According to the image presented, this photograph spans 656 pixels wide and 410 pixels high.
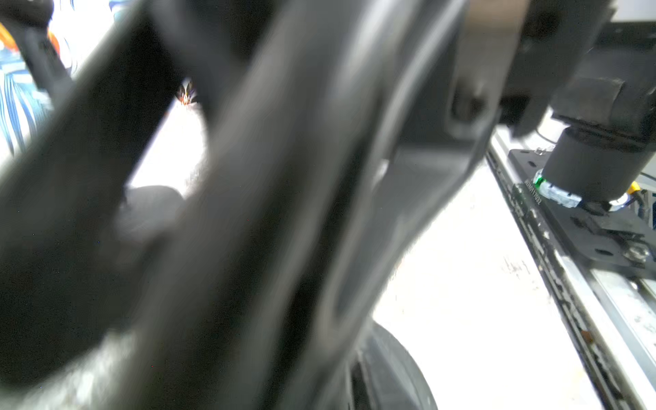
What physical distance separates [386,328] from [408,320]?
17mm

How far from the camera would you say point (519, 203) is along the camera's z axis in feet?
0.812

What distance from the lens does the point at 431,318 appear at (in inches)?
6.23

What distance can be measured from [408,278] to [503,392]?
76 mm

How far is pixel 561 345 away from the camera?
14.2 cm

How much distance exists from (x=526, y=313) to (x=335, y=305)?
18.1cm

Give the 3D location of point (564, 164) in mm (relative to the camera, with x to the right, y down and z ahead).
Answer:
(239, -27, 227)

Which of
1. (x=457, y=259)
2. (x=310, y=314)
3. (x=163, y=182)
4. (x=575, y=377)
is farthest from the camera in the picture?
(x=163, y=182)

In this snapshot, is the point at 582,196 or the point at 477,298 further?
the point at 582,196

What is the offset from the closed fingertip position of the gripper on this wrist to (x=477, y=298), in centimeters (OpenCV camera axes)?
(11.3, 2.1, 7.3)

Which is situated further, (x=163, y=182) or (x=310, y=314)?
(x=163, y=182)

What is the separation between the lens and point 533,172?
0.273 metres

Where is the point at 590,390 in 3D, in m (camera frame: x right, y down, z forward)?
(0.145, 0.100, 0.125)

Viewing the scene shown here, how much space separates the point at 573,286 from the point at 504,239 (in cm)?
5.1

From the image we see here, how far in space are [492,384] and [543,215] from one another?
17.8 centimetres

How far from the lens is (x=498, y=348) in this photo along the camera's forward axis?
0.143m

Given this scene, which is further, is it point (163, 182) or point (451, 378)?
point (163, 182)

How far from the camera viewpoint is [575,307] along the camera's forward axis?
160 mm

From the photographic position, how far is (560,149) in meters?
0.230

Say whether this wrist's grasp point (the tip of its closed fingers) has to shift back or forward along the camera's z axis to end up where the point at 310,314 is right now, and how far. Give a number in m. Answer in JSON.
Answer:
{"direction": "back", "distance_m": 0.044}

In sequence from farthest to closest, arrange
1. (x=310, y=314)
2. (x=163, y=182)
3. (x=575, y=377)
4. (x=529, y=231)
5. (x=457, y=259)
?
1. (x=163, y=182)
2. (x=529, y=231)
3. (x=457, y=259)
4. (x=575, y=377)
5. (x=310, y=314)

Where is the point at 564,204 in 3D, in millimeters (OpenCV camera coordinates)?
(241, 10, 229)

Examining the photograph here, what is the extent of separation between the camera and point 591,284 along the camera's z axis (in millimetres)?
172

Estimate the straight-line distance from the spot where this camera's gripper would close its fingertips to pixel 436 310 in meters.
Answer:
0.108

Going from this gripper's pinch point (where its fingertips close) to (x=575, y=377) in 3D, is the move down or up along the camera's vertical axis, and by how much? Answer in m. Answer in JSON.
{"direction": "down", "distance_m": 0.047}

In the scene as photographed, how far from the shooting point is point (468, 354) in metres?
0.141
